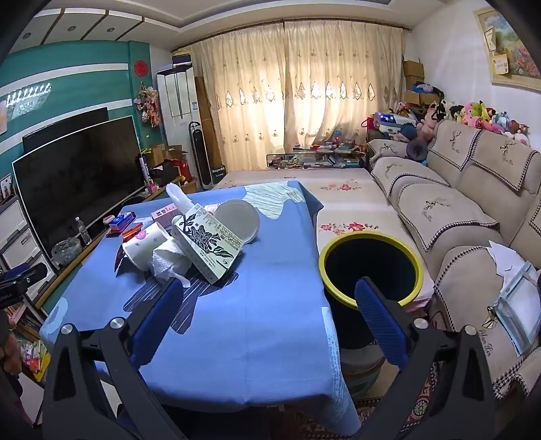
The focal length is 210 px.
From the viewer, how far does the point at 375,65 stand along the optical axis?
190.1cm

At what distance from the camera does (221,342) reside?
0.239 meters

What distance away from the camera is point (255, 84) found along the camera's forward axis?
2433mm

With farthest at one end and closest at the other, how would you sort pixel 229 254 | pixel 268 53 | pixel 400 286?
pixel 268 53 → pixel 400 286 → pixel 229 254

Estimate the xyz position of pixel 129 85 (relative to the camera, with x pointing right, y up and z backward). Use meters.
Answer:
(-1.703, 1.667, -1.701)

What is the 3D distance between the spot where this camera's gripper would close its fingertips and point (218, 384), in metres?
0.177

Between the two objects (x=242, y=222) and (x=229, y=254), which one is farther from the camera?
(x=242, y=222)

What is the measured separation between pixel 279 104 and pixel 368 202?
1.876 metres

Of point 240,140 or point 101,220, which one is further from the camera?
point 240,140

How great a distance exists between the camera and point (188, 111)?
232.8cm

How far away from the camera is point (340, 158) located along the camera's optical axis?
2427mm

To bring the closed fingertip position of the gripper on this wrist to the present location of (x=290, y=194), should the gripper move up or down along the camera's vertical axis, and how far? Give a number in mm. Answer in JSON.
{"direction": "up", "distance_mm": 112}

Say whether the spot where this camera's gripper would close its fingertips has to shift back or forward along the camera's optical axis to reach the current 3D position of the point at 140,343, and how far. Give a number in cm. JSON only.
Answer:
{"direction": "back", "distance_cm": 7.2}

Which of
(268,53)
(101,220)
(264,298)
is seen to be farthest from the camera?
(268,53)

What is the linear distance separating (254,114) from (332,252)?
8.967 ft

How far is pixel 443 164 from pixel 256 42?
269.9 cm

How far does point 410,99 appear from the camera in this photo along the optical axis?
1739 millimetres

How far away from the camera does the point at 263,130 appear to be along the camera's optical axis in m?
2.770

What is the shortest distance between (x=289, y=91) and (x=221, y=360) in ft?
9.715

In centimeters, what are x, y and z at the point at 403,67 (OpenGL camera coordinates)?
(182.0, 207.2, -175.3)

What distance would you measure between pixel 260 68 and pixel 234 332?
9.944 feet

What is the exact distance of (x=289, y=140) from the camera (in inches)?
110.89

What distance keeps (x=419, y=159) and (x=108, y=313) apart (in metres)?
2.387

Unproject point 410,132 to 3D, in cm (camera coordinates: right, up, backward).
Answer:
(151.0, 94.3, -169.0)

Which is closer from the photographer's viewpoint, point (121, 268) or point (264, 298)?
point (264, 298)

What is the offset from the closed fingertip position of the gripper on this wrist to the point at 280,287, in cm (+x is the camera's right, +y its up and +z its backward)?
(1.8, -6.7, -18.7)

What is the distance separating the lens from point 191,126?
2.249 m
